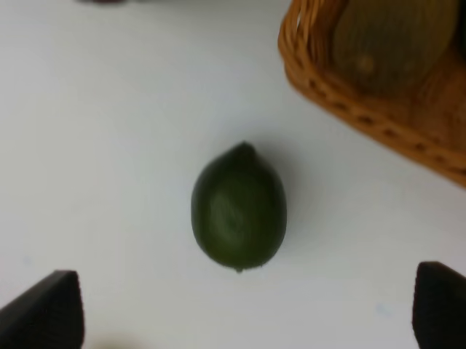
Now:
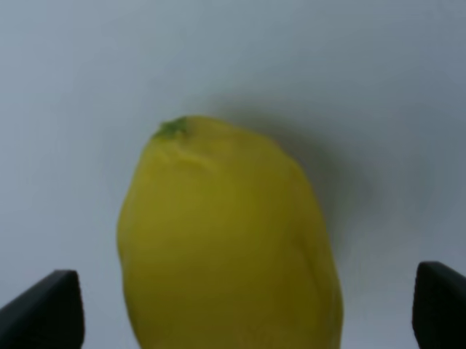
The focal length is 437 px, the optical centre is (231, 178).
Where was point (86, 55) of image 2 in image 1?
hidden
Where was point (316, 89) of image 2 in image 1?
[145, 332]
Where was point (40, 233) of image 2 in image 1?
out of view
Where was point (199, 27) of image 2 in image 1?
[92, 308]
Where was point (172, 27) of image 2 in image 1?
hidden
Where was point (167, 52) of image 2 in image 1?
hidden
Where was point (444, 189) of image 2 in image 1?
out of view
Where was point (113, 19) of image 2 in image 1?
hidden
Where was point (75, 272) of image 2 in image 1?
on the gripper
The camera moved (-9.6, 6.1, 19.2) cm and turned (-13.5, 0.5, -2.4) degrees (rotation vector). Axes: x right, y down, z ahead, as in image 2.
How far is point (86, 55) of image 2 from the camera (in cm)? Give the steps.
Match in image 1: hidden, so can't triangulate
Estimated depth ≈ 14.8 cm
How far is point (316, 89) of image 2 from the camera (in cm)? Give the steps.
Match in image 1: (145, 332)
Lens distortion: small
With the camera's turn undone = (145, 332) rotated by (13.5, -0.5, 2.4) degrees = (142, 220)
Shift in x = 142 − 316 = -174 px
Pixels from centre = 142 − 231 = -89 px
Depth = (focal length × move right − pixels from centre × move ahead) ÷ shift = (437 × (-9.6) − (-89) × 19.2) ÷ (-174) = (-4195.2 − (-1708.8)) ÷ (-174) = -2486.4 ÷ (-174) = 14.3 cm
